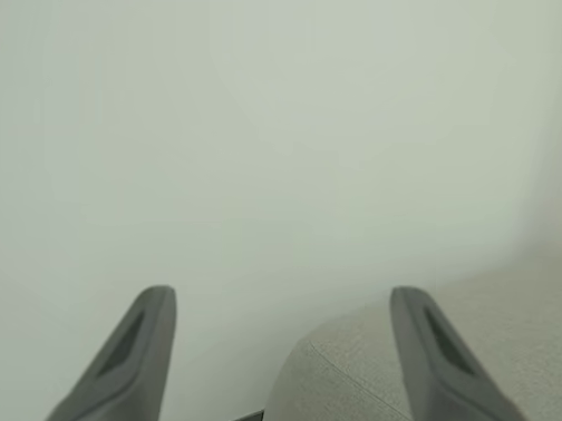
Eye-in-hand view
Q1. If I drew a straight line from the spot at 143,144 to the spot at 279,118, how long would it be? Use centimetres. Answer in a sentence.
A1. Measured point to point, the spot at 143,144 and the spot at 279,118 are 19.6 centimeters apart.

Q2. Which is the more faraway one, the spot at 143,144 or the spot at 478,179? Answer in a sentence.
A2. Out of the spot at 143,144 and the spot at 478,179, the one further from the camera is the spot at 478,179.

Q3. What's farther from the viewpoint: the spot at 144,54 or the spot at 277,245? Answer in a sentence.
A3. Between the spot at 144,54 and the spot at 277,245, the more distant from the lens is the spot at 277,245.

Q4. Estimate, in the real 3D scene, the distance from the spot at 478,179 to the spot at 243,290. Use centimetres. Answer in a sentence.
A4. In the real scene, the spot at 478,179 and the spot at 243,290 are separated by 53.9 centimeters, point to point.

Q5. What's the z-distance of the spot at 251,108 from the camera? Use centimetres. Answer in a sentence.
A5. From the viewpoint of this photo, the spot at 251,108 is 73.5 centimeters away.

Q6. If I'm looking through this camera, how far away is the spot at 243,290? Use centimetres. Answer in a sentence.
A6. The spot at 243,290 lies at roughly 82.0 centimeters from the camera.

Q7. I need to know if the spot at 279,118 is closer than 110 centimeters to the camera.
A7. Yes

